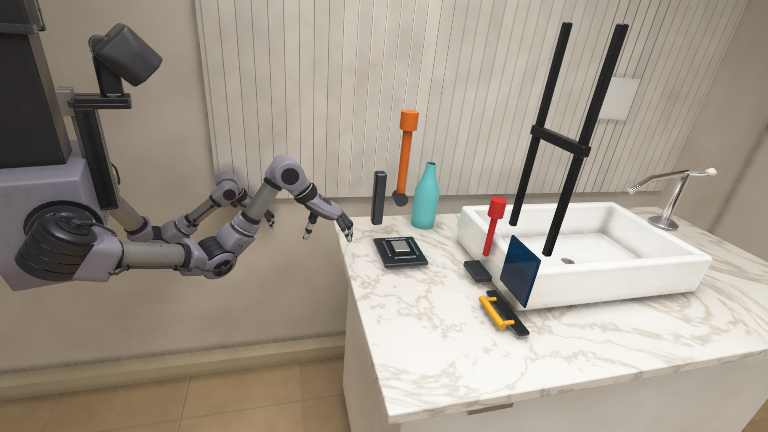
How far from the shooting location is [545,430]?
1077 mm

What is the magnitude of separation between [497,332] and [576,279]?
26.7cm

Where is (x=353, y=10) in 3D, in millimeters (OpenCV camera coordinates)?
(-104, -700, 1297)

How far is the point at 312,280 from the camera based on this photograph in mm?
1798

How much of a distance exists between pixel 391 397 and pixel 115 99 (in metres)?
0.856

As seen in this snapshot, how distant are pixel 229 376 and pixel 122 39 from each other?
1.526 meters

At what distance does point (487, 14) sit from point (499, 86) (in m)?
0.275

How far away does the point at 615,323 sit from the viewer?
3.350ft

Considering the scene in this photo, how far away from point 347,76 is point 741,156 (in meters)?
2.269

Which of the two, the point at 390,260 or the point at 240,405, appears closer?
the point at 390,260

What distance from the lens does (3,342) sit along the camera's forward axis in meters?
1.560

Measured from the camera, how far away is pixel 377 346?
872 mm

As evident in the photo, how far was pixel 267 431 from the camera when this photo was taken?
5.171 ft

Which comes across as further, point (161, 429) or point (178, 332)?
point (178, 332)

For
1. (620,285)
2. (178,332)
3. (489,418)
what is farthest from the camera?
(178,332)

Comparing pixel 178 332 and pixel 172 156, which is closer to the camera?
pixel 172 156

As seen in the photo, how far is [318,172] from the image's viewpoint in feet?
5.018

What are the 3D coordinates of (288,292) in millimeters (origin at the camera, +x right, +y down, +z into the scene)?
(-451, 361, 1795)

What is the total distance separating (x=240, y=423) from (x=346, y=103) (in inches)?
54.47

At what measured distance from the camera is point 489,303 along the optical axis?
3.286ft

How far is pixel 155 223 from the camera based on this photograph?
149.1 cm

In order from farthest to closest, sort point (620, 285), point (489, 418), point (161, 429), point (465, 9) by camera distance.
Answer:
point (161, 429) > point (465, 9) > point (620, 285) > point (489, 418)

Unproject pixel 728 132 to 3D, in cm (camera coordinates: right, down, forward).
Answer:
(183.3, -44.4, 202.5)
